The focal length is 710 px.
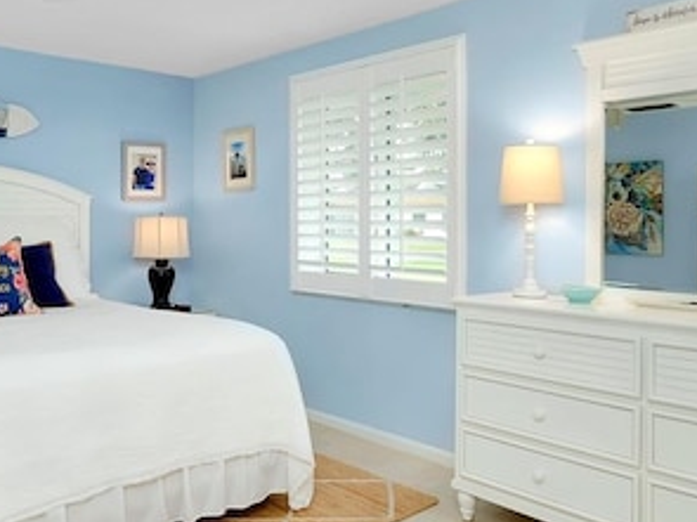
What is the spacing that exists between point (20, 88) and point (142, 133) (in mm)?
943

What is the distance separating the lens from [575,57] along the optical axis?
10.5 feet

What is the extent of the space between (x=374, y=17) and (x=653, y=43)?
147cm

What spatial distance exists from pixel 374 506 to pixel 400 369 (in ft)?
3.02

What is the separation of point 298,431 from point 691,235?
1777mm

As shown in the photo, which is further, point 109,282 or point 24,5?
point 109,282

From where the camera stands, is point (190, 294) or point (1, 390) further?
point (190, 294)

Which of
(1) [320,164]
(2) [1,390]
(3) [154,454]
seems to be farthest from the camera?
(1) [320,164]

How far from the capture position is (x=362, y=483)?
3524 mm

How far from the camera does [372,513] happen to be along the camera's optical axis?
318 cm

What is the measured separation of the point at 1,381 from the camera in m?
2.29

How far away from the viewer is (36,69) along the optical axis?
14.5 ft

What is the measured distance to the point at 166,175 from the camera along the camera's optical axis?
204 inches

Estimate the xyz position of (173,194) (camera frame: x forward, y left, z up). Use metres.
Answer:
(5.24, 1.35, 0.51)

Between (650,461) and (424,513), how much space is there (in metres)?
1.03

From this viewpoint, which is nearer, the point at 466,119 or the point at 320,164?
the point at 466,119

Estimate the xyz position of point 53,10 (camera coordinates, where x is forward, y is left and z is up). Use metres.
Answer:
(3.54, 1.59, 1.34)

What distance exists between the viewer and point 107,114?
479 cm

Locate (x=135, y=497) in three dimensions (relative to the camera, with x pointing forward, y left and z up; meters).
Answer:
(2.67, 0.82, -0.89)

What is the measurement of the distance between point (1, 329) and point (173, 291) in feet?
7.72

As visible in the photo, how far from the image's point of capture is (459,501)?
323 centimetres

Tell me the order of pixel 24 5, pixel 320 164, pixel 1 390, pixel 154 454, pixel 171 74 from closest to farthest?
pixel 1 390 < pixel 154 454 < pixel 24 5 < pixel 320 164 < pixel 171 74

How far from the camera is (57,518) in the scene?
7.90 ft
